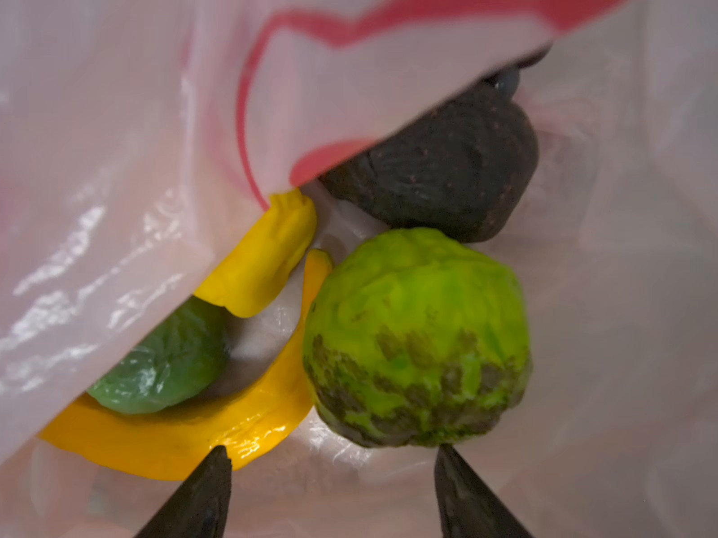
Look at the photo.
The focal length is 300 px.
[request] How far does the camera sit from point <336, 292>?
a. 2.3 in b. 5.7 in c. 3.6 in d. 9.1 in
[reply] c
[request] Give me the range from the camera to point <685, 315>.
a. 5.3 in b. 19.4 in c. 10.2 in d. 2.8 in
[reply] a
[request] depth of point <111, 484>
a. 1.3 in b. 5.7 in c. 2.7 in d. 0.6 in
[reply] b
